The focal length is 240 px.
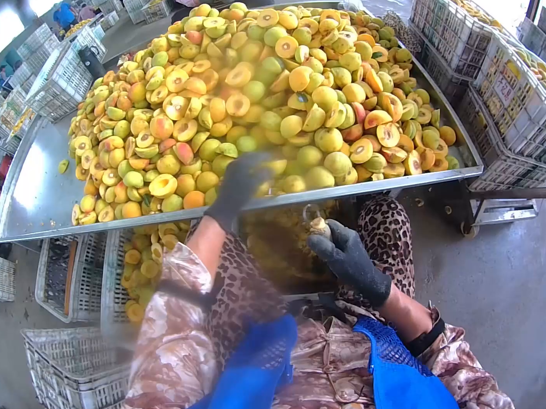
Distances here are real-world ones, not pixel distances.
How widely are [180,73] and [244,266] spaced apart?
1.808ft

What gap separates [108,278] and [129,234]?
21.4cm

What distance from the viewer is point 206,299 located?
43.1 cm

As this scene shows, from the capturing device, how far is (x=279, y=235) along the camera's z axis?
0.74m

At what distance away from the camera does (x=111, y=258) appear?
680 mm

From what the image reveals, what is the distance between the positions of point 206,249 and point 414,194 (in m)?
0.95

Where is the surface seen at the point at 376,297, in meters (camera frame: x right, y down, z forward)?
(0.153, 0.136, 0.307)

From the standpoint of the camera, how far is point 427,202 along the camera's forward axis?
0.92 m

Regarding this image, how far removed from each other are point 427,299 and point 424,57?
3.582 feet

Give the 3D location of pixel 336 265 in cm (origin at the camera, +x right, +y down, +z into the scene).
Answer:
(9.2, 8.8, 32.7)

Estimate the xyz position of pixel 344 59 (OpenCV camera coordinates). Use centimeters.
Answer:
(18.9, -37.9, 51.8)

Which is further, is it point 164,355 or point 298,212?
point 298,212

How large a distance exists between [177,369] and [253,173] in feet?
1.14

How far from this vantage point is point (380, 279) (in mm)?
310

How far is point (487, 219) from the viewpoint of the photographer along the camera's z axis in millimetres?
699

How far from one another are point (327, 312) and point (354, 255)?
0.15 m

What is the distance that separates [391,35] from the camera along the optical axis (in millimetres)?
692

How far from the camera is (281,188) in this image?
1.702 feet

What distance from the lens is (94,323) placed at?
2.289ft
